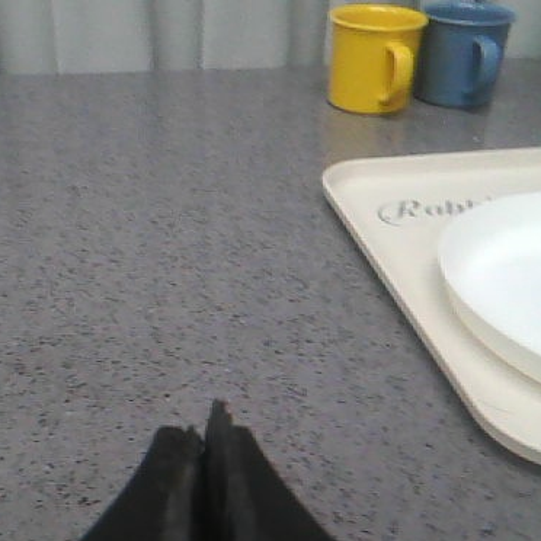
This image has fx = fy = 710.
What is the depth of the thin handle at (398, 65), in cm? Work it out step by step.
Physical span ≈ 4.1 cm
Edges: (395, 98), (401, 44)
Apparent span = sqrt((401 - 395)^2 + (98 - 44)^2) = 54 px
Depth = focal length * physical span / apparent span = 710 * 4.1 / 54 = 53.9 cm
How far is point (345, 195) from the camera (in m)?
0.45
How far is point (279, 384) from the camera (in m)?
0.30
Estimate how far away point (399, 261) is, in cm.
38.3
